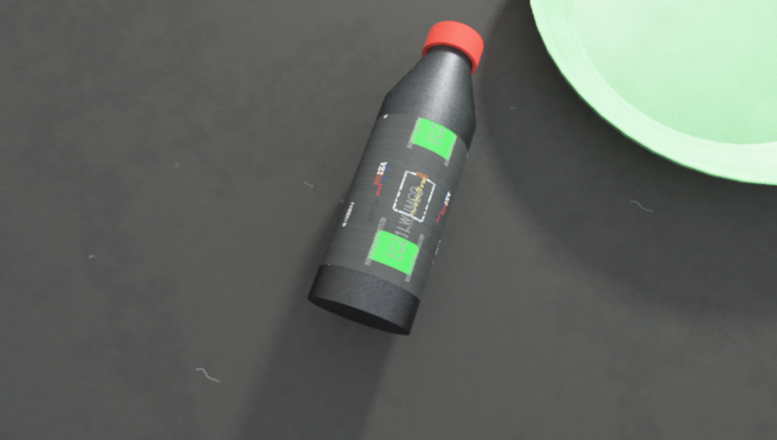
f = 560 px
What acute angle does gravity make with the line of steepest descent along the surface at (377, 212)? About 78 deg
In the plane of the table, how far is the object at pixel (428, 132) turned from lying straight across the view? About 71 deg
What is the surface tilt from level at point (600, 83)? About 23 deg
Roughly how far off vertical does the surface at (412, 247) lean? About 55 deg
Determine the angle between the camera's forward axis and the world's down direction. About 18 deg
